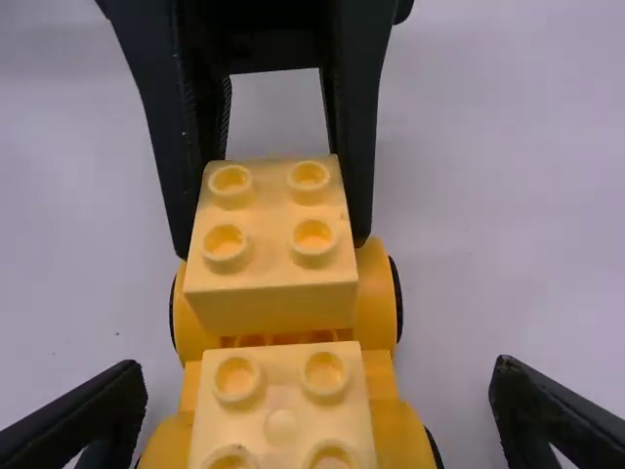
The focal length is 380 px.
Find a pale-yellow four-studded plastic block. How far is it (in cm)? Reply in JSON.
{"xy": [270, 277], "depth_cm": 7.4}
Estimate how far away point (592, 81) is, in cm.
21.9
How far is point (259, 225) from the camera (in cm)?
8.1
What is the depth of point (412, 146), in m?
0.18
